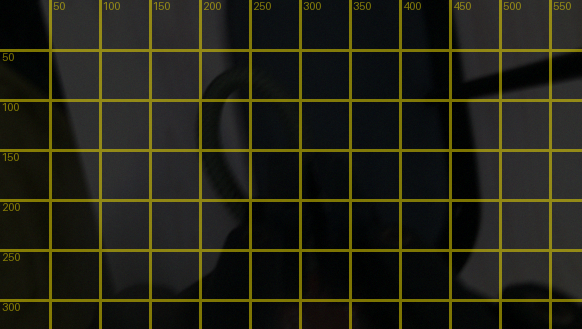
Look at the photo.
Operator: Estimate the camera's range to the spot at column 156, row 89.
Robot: ~26.1 cm
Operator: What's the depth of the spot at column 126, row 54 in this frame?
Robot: ~25.7 cm
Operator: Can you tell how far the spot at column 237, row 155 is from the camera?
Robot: ~27.0 cm
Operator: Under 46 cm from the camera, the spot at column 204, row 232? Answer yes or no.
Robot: Yes
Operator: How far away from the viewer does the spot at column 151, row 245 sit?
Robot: ~27.3 cm
